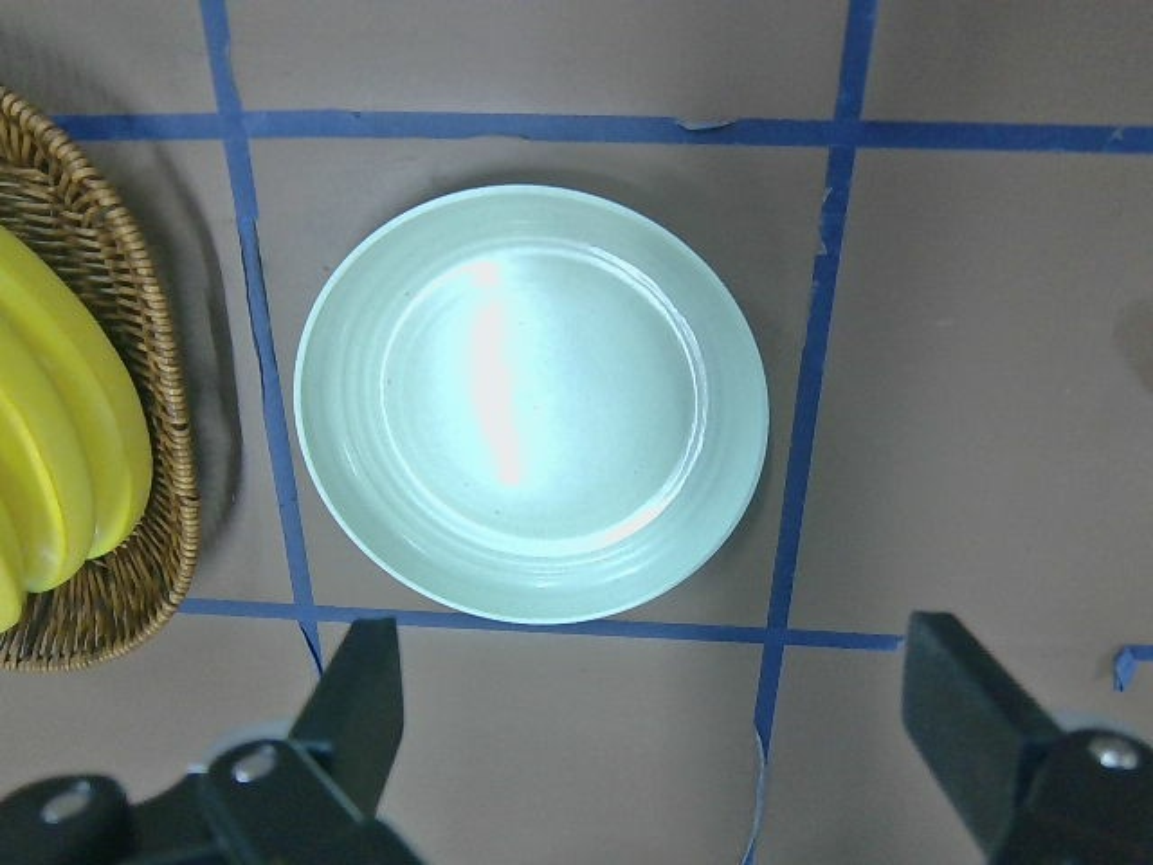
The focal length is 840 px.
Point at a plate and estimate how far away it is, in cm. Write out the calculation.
Pixel: (530, 395)
Edges: (294, 404), (768, 404)
Size in pixels = 768 − 294 = 474 px
Physical size ≈ 19.6 cm
Depth = focal length × physical size / size in pixels = 840 × 19.6 / 474 = 34.7 cm
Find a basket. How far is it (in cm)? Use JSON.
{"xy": [62, 208], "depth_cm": 34.0}
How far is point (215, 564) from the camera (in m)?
0.420
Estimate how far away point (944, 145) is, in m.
0.317
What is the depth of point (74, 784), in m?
0.094
